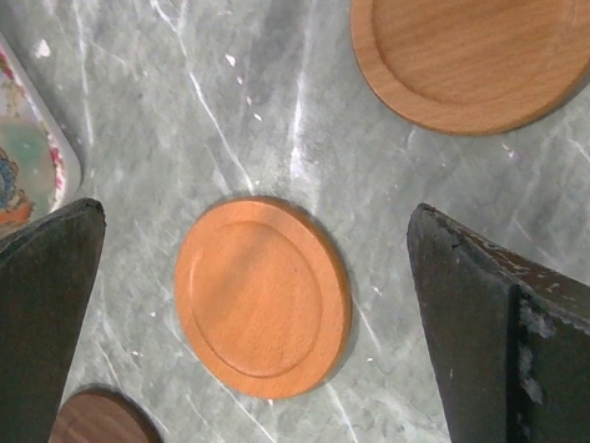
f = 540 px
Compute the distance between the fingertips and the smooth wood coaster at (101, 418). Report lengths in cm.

approx. 21.2 centimeters

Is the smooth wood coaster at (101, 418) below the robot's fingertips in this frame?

yes

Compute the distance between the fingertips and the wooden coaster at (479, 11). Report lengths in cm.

approx. 11.1 centimeters

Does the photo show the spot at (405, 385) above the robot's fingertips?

no

